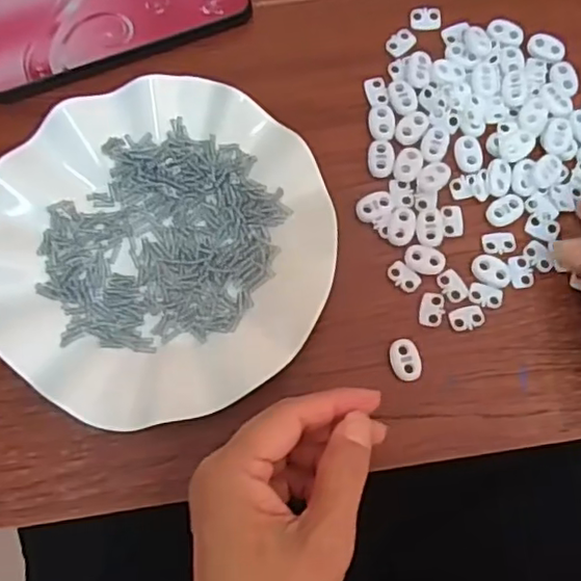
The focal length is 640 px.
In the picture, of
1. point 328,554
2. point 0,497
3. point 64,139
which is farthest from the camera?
point 64,139

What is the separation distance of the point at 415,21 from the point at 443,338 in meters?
0.20

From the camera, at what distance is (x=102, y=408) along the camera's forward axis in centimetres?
32.2

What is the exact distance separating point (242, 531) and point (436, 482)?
0.19 metres

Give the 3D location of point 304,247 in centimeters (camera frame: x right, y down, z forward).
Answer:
(0.8, -2.3, 34.5)

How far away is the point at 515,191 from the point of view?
0.36 metres

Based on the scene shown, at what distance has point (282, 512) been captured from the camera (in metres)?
0.26

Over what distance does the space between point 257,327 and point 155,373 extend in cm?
5.8

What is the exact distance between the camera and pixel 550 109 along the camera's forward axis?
0.37 metres

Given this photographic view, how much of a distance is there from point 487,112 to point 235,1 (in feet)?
0.55

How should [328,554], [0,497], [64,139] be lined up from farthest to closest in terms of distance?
[64,139]
[0,497]
[328,554]

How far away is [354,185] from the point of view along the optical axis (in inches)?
14.44

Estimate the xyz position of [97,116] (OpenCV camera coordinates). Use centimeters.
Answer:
(-10.8, -9.8, 36.9)

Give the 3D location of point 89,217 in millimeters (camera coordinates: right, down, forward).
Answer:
(-112, -40, 365)

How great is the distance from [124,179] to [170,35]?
0.10 metres

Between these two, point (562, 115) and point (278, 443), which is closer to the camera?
point (278, 443)

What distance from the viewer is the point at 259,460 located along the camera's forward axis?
263mm

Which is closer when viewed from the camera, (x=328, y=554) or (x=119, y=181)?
(x=328, y=554)

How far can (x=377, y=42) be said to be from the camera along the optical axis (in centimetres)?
39.5

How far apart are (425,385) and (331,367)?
52 millimetres

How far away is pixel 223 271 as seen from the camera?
35.1cm

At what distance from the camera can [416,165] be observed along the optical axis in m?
0.37

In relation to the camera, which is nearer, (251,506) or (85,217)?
(251,506)
